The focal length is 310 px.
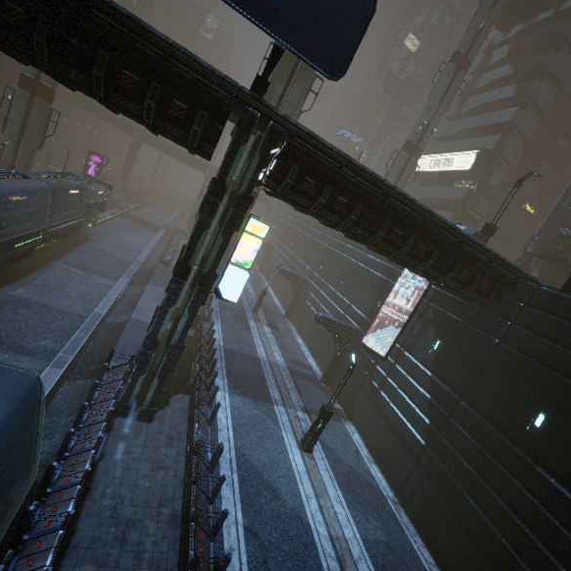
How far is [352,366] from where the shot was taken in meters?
14.6

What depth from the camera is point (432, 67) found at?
187ft

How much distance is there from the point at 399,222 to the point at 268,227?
16.2 feet

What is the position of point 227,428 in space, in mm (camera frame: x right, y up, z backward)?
(-2647, -6563, -14283)

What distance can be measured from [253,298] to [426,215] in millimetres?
25731

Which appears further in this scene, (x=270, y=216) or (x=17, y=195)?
(x=270, y=216)

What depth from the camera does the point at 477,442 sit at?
42.7 ft

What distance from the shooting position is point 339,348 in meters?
22.9

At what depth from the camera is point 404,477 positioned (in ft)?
50.9

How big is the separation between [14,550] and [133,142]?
203ft

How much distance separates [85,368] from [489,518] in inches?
716

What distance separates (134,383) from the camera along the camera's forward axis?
38.8 feet

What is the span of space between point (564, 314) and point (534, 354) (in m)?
1.89

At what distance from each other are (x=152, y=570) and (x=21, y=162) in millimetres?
30001

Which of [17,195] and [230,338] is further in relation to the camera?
[230,338]

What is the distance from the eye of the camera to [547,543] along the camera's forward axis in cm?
992

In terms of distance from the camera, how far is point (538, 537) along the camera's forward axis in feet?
33.9

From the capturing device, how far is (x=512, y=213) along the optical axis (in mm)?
37265

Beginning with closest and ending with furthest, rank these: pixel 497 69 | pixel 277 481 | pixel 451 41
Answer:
1. pixel 277 481
2. pixel 497 69
3. pixel 451 41

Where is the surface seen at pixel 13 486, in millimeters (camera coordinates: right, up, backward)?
(-5923, -4388, -6833)

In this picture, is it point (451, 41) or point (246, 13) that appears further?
point (451, 41)

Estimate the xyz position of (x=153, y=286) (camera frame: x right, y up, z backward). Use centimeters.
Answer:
(-1063, -10, -2553)

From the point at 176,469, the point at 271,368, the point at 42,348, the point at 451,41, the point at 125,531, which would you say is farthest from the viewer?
the point at 451,41
